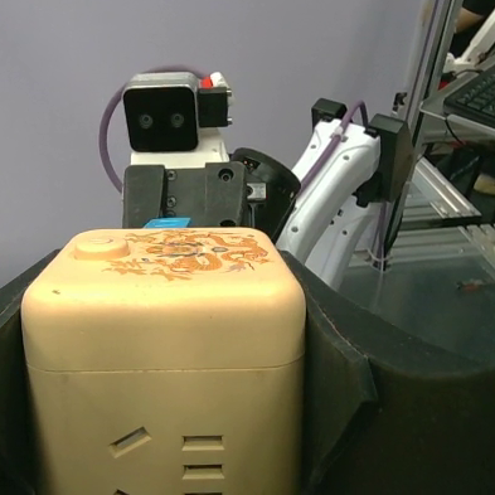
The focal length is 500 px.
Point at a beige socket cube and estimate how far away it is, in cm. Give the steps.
Pixel: (163, 334)
Opposite edges: (27, 361), (302, 361)
Span in pixels = 302 - 27 = 275 px
Actual span ≈ 5.2 cm
Distance from the camera = focal length * actual span / span in pixels = 500 * 5.2 / 275 = 9.5 cm
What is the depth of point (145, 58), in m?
0.69
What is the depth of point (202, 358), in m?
0.09
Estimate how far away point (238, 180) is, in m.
0.25
